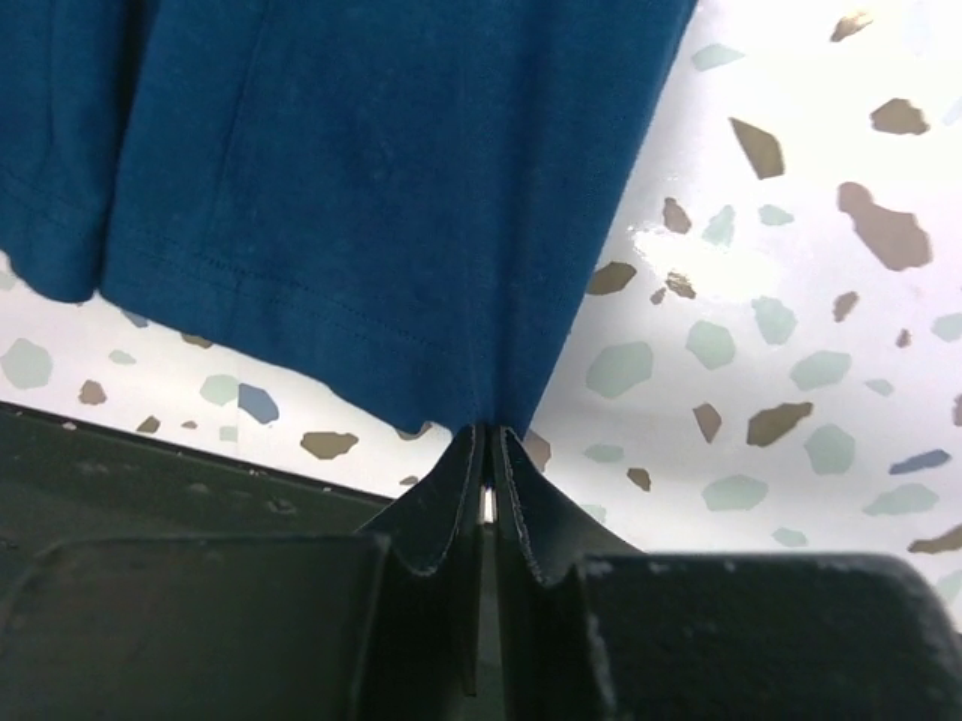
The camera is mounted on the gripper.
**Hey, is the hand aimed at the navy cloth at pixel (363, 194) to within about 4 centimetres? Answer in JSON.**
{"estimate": false}

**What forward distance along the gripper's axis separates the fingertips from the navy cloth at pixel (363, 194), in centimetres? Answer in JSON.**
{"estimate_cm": 4.8}

